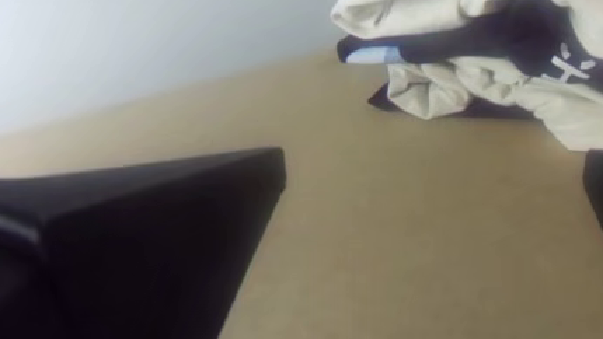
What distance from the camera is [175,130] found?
0.50 meters

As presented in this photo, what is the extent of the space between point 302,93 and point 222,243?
0.41 m

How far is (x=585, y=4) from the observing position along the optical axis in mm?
209

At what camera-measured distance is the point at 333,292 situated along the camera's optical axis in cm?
26.3

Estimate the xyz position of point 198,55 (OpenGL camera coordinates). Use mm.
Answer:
(-156, 158, -690)

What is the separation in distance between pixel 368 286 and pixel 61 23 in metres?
0.66

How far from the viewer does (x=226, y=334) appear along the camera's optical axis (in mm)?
263

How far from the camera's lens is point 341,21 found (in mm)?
331

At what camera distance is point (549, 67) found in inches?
10.25

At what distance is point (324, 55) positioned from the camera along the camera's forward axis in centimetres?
54.8

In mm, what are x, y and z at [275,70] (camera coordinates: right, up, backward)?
(-31, 113, -554)

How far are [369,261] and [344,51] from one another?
0.554 ft

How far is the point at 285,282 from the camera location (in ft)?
0.93

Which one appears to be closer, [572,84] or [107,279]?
[107,279]

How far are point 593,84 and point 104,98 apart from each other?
0.72m

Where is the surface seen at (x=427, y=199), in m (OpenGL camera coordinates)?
(0.077, -0.020, -0.296)

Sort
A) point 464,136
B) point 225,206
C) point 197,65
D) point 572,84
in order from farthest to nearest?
point 197,65, point 464,136, point 572,84, point 225,206

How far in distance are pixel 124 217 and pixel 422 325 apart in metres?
0.19

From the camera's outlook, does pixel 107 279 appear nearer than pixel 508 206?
Yes

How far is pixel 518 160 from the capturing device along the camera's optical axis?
0.29 m

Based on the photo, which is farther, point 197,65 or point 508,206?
point 197,65

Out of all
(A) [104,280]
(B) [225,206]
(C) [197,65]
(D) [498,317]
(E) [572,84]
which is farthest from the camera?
(C) [197,65]

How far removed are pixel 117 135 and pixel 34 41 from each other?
0.33 m
